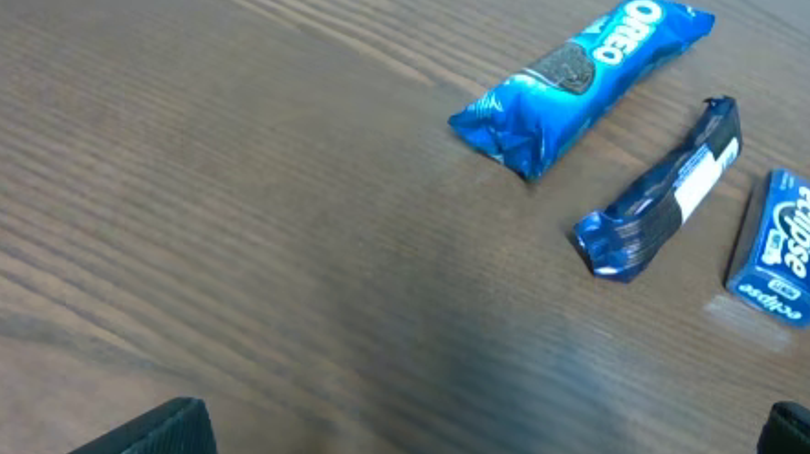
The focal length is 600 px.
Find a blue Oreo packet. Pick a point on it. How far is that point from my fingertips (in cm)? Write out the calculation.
Where the fingertips would meet: at (474, 434), depth ≈ 9.5 cm
Blue Oreo packet: at (532, 116), depth ≈ 25.9 cm
Forward = object depth − fingertip depth = 25.9 − 9.5 = 16.4 cm
Right of the fingertips ≈ 2.3 cm
Down from the fingertips ≈ -8.0 cm
Straight-line distance = √(forward² + right² + down²) = √(16.4² + 2.3² + (-8.0)²) = 18.4 cm
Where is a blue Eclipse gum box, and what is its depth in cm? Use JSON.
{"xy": [783, 257], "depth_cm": 26.7}
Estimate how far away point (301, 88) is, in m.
0.288
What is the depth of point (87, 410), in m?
0.185
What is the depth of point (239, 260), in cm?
22.8
